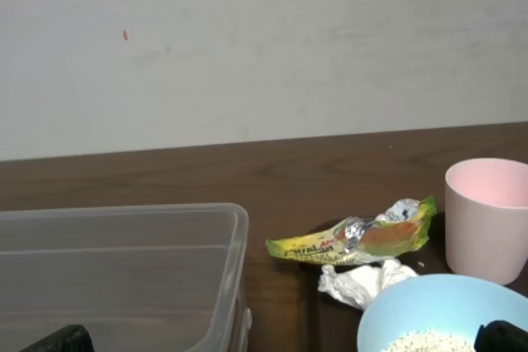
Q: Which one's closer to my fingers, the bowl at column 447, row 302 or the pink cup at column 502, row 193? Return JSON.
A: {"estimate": "bowl"}
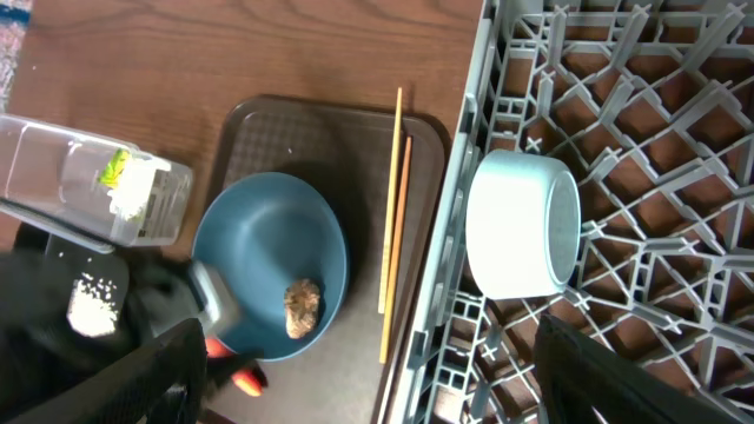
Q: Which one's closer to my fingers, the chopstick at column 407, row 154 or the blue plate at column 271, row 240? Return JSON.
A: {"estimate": "chopstick"}
